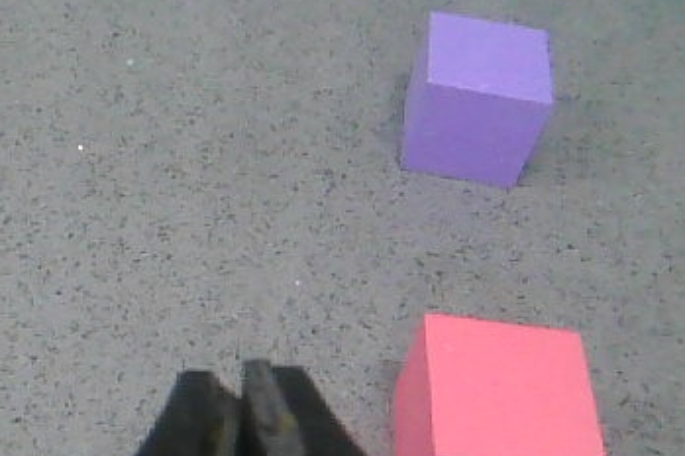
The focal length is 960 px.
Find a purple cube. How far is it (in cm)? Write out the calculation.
Pixel: (481, 85)
Edge pixels: (465, 177), (494, 23)
Span in pixels = √((494 - 465)² + (177 - 23)²) = 157 px
Physical span ≈ 8.1 cm
Depth = focal length × physical span / span in pixels = 960 × 8.1 / 157 = 49.5 cm
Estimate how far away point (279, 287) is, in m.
0.445
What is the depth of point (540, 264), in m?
0.471
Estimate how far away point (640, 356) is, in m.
0.440
